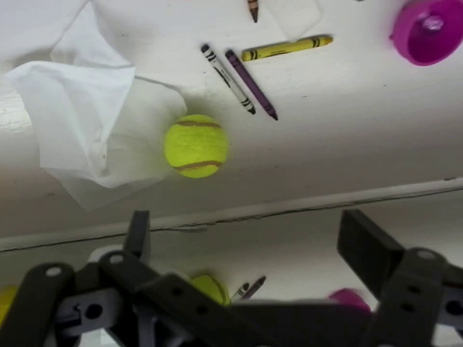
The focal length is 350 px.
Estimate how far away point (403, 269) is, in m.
0.11
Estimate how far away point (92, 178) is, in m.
0.40
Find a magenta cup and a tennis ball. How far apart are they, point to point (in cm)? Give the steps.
Magenta cup: at (430, 32), depth ≈ 32.2 cm
Tennis ball: at (196, 146), depth ≈ 32.8 cm
Offset across the image ≈ 23.7 cm
Depth offset = 32.8 − 32.2 = 0.6 cm
Total distance = √(offset across the image² + depth offset²) = √(23.7² + 0.6²) = 23.7 cm
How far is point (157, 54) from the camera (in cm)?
33.5
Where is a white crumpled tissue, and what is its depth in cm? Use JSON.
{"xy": [76, 111], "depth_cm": 35.9}
